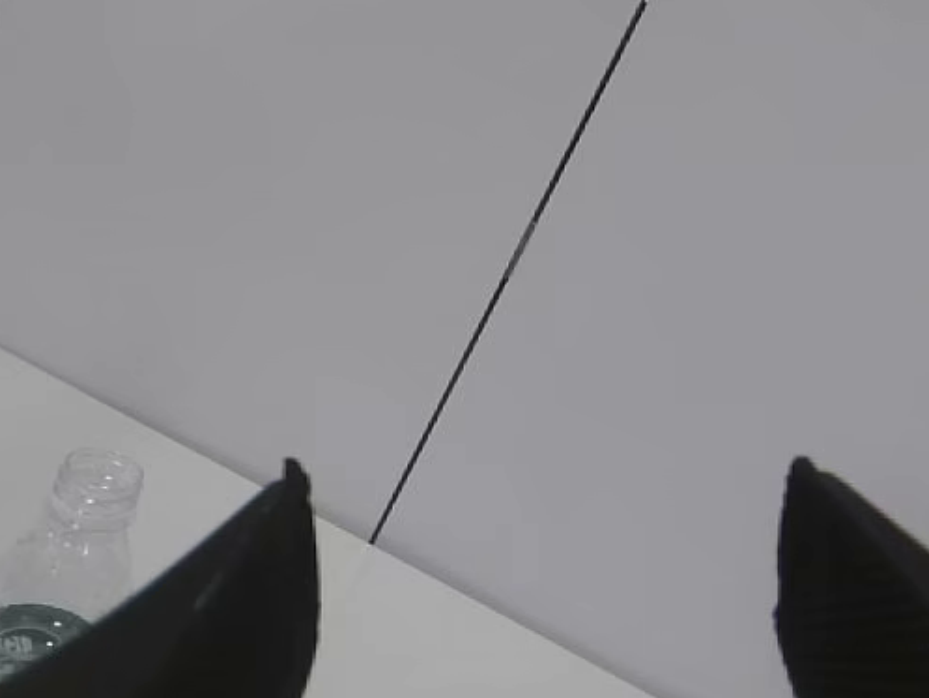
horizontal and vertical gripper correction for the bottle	184 millimeters to the left, 157 millimeters down
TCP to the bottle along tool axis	195 millimeters
